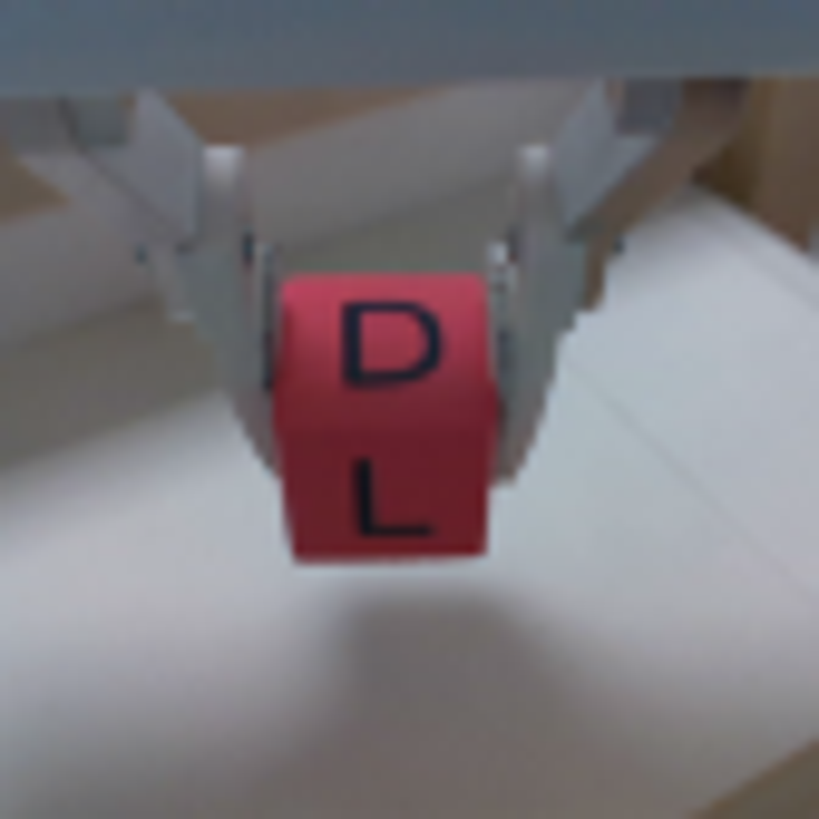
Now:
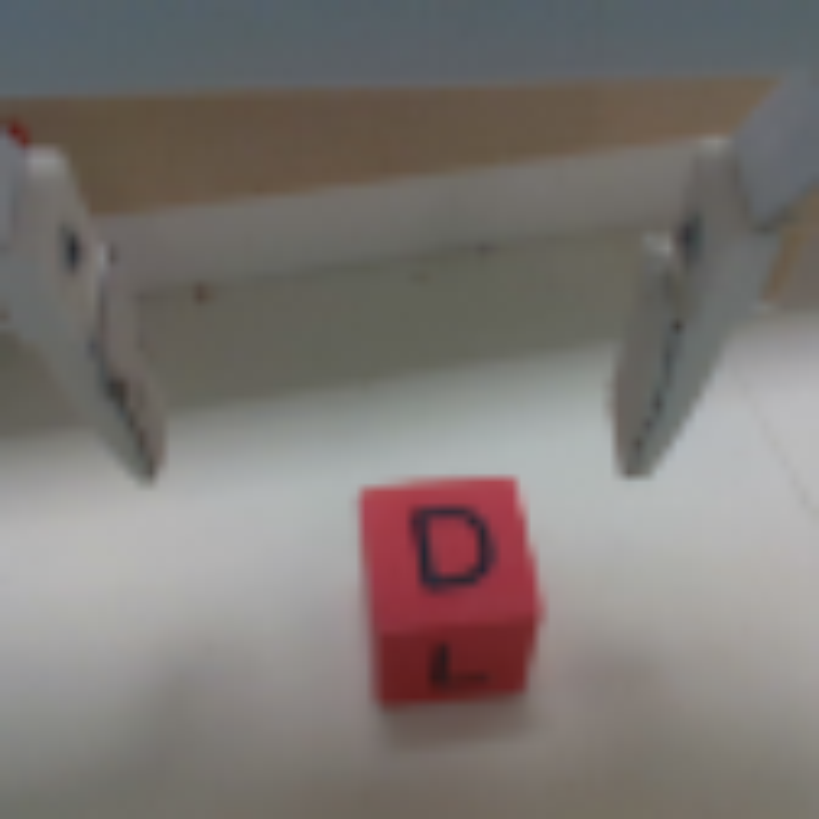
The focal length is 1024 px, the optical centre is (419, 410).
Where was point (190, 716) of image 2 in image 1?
[43, 790]
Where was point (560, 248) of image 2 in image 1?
[333, 246]
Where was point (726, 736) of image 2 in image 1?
[605, 643]
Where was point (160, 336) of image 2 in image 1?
out of view
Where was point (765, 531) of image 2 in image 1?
[592, 449]
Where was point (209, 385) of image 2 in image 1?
out of view
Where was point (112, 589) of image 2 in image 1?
out of view
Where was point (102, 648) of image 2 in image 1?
out of view
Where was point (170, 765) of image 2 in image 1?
out of view
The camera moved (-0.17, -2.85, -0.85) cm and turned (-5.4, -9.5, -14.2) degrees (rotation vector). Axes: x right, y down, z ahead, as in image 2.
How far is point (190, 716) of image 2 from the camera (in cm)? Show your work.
In image 1: (43, 790)
Lens distortion: small
Corrected for the turn = (43, 790) rotated by (5.4, 9.5, 14.2) degrees = (169, 593)
Shift in y = 593 - 716 = -123 px
Pixels from centre = 593 - 410 = 183 px
Depth = (focal length · move down - pixels from centre · move ahead) / shift = (1024 · (-2.85) - 183 · (-0.85)) / (-123) = (-2918.4 - (-155.55)) / (-123) = -2762.85 / (-123) = 22.5 cm
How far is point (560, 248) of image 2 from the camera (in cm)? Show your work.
In image 1: (333, 246)
Lens distortion: small
Corrected for the turn = (333, 246) rotated by (5.4, 9.5, 14.2) degrees = (558, 150)
Shift in y = 150 - 248 = -98 px
Pixels from centre = 150 - 410 = -260 px
Depth = (focal length · move down - pixels from centre · move ahead) / shift = (1024 · (-2.85) - (-260) · (-0.85)) / (-98) = (-2918.4 - 221) / (-98) = -3139.4 / (-98) = 32.0 cm
